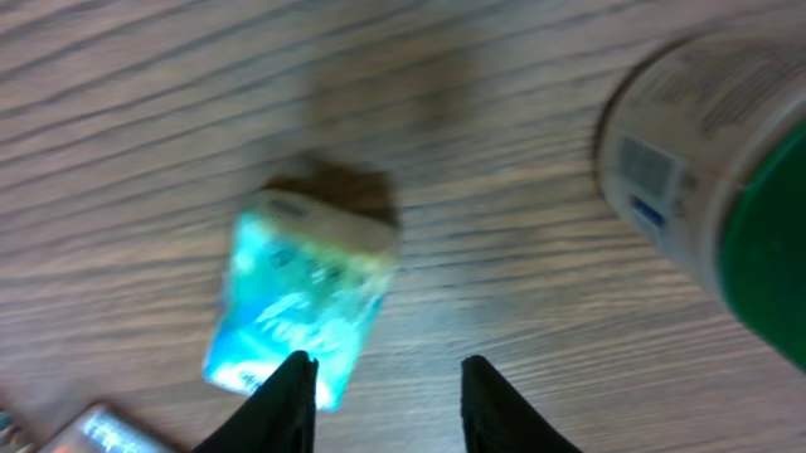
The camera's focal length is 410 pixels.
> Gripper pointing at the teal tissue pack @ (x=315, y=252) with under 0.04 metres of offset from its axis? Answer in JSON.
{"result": true}
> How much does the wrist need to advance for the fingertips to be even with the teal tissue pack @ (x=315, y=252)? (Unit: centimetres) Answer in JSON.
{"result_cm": 4.1}
